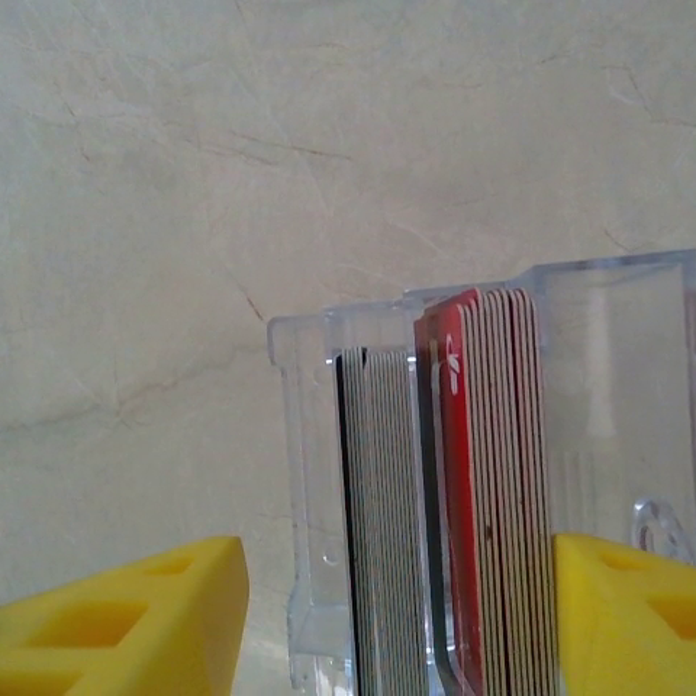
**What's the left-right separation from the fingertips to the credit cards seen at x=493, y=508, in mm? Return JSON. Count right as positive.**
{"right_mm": 16}

